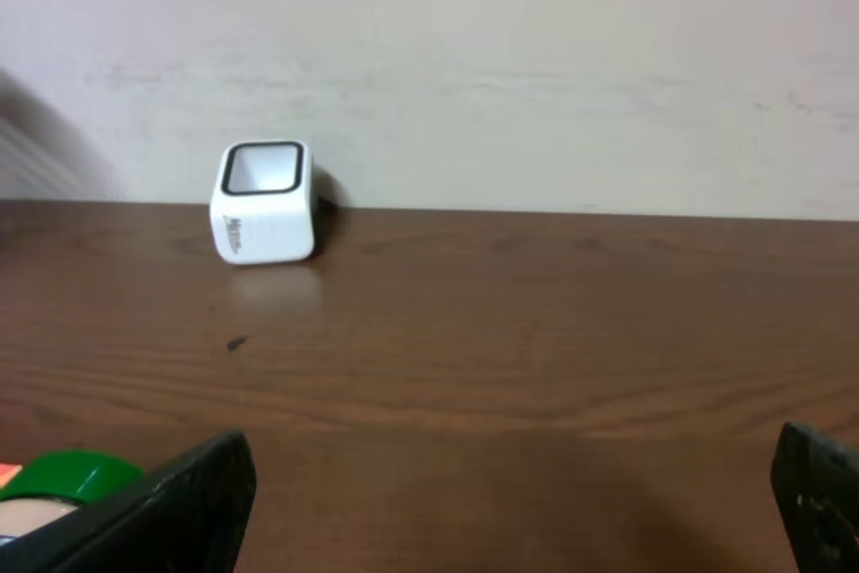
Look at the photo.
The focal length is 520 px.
Tell the distance of the fingers tips to the green lid.
Answer:
214 millimetres
